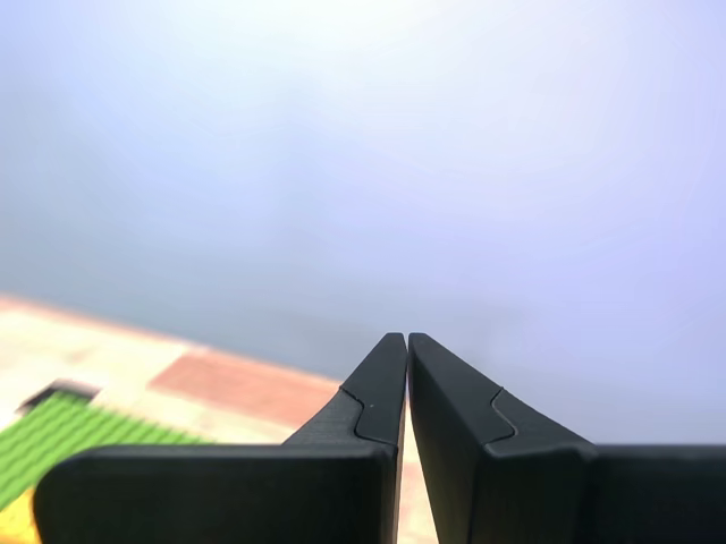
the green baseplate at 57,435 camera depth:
0.429 metres
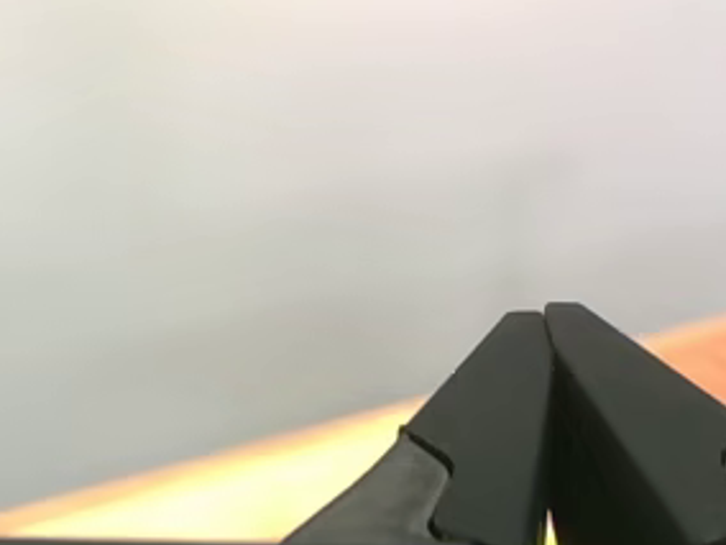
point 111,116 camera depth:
1.004 metres
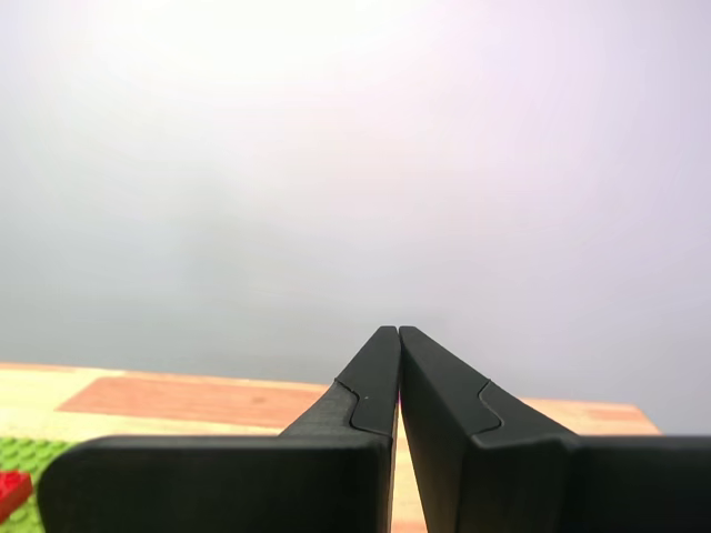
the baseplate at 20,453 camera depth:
0.397 metres
